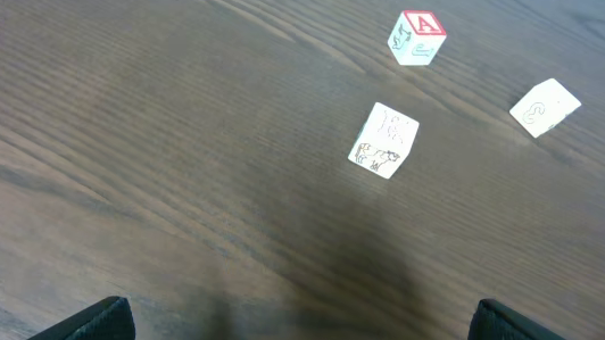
Input: What's the remaining forward stroke to the block located at [384, 140]?
a: 7 centimetres
b: 58 centimetres
c: 14 centimetres
d: 28 centimetres
Output: c
Input: What's the remaining forward stroke to the cube located at [549, 102]?
a: 9 centimetres
b: 32 centimetres
c: 21 centimetres
d: 14 centimetres
Output: c
Input: Where does the cube located at [549, 102] sit, left or right, with respect to the gripper?
a: left
b: right
Output: b
Input: Lateral shift needed to align the end effector with the block located at [384, 140]?
a: right 5 centimetres
b: left 5 centimetres
Output: a
